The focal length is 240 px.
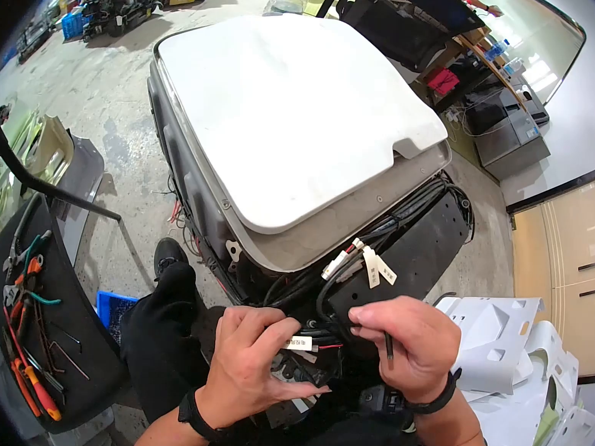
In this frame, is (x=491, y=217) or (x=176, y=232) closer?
(x=176, y=232)

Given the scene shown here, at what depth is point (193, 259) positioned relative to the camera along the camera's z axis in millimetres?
721

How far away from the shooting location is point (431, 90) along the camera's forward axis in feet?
5.624

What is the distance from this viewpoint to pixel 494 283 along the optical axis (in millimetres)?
1256

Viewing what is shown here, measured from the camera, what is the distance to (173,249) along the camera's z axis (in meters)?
0.678

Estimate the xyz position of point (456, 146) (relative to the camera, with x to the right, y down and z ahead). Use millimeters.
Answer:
(1323, -675, 1592)

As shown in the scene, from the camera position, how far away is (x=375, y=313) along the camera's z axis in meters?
0.139

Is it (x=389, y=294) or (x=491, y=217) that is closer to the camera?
(x=389, y=294)

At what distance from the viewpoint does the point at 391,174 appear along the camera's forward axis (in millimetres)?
287

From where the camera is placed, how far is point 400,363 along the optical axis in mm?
139

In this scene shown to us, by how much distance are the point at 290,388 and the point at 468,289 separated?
4.570ft

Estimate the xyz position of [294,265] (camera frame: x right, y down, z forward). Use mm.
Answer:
(-3, 37, 201)

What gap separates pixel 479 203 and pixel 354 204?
6.329 feet

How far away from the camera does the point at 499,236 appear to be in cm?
149.5

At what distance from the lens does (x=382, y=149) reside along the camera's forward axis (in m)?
0.212

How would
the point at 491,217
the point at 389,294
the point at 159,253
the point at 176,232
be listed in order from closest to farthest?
the point at 389,294, the point at 159,253, the point at 176,232, the point at 491,217

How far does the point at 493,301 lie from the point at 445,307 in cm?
24.2

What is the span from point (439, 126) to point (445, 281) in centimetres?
106.2

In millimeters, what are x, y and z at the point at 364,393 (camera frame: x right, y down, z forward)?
(67, 182, 196)

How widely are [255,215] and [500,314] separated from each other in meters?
0.967

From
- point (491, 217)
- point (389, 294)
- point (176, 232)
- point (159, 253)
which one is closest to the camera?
point (389, 294)

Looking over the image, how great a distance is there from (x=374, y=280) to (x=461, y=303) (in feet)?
3.063
